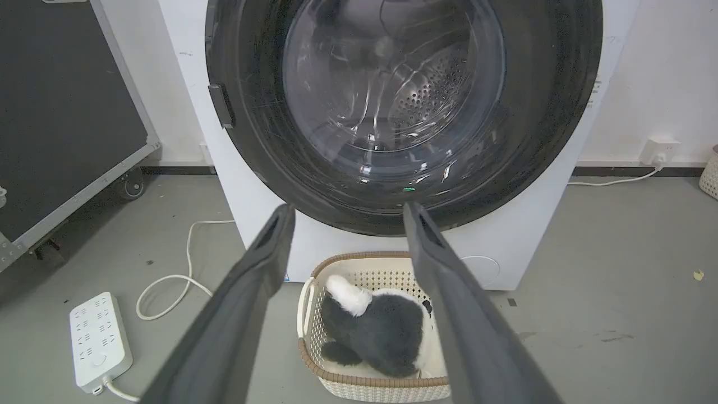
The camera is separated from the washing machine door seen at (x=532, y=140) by 37 cm.
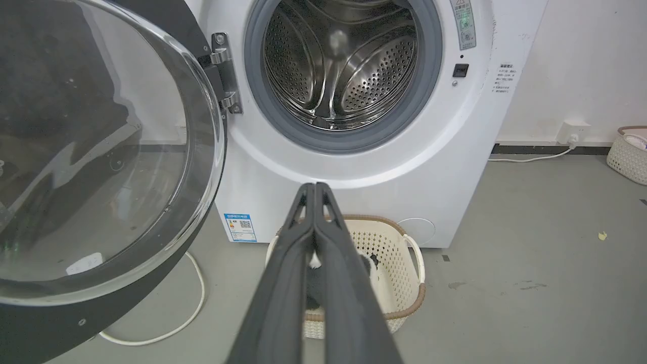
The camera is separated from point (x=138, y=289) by 34 cm.
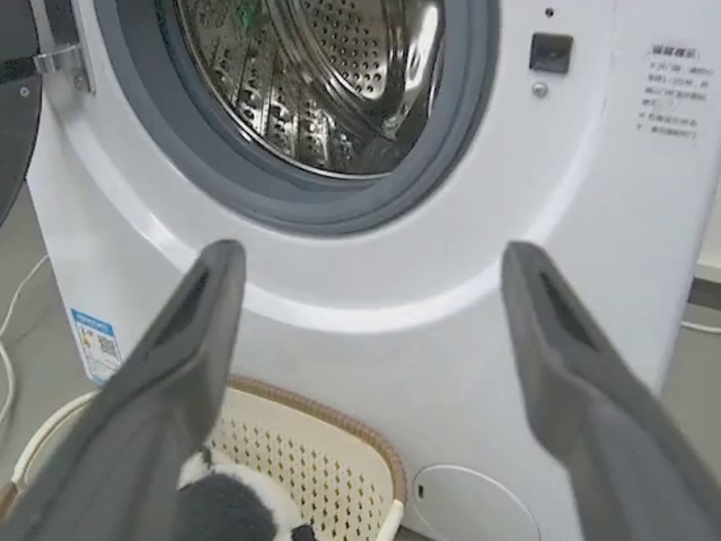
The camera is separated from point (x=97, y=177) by 59 cm.
